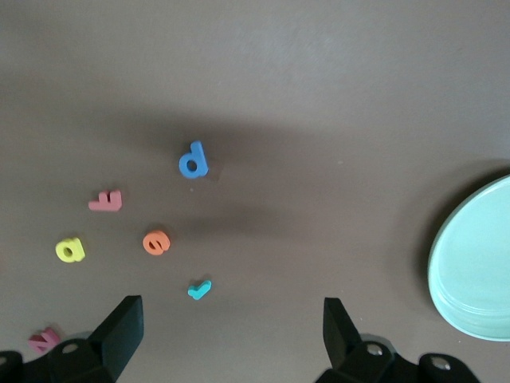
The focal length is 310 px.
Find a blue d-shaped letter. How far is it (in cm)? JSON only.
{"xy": [195, 157], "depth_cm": 29.4}
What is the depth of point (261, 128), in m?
0.29
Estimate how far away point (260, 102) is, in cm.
28.5
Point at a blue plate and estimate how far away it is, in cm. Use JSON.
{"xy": [470, 255], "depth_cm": 32.7}
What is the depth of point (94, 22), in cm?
26.5
